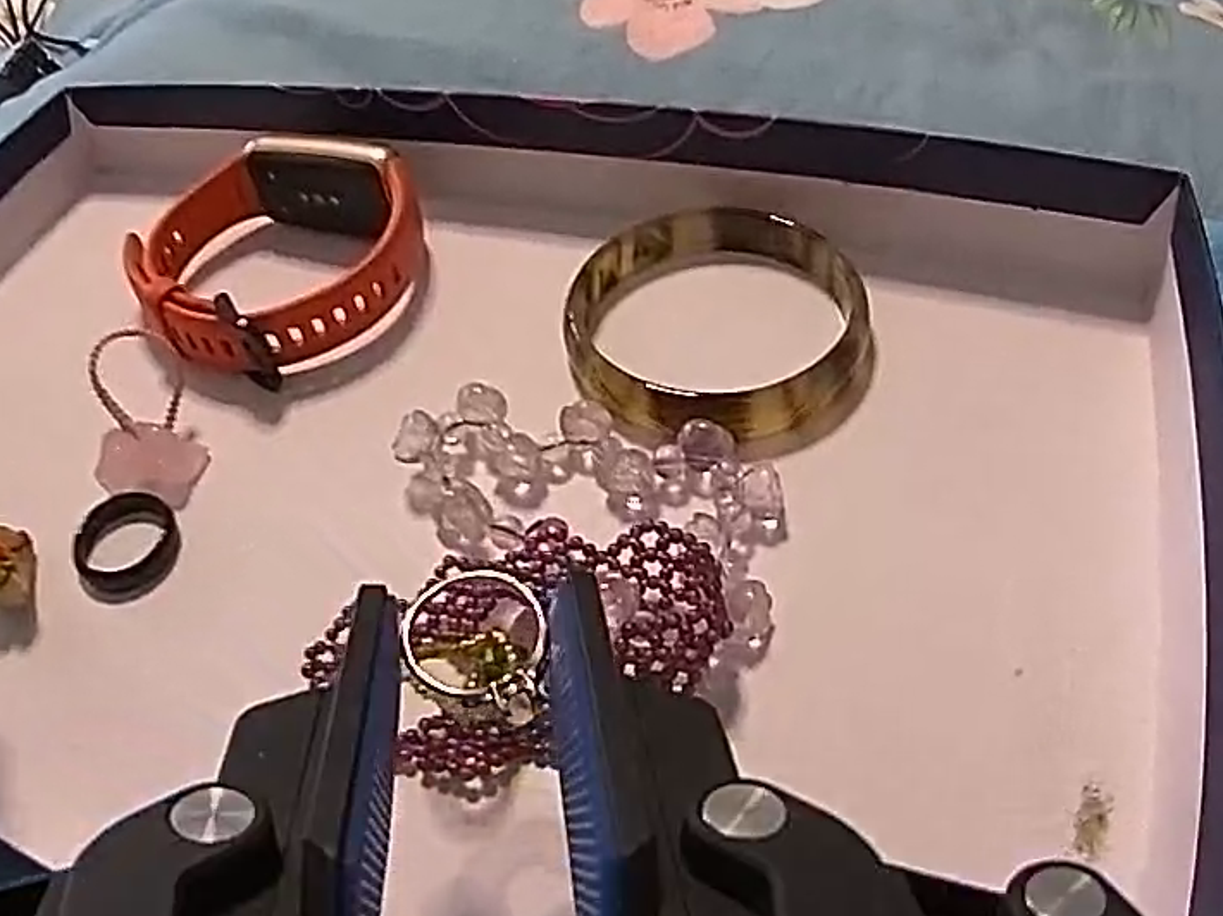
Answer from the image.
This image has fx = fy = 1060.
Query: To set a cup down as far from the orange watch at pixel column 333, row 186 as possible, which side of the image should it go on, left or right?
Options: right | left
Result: right
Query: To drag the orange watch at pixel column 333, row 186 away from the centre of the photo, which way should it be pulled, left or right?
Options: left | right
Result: left
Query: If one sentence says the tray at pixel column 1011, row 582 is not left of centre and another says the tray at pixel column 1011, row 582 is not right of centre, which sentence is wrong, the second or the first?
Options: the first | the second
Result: the second
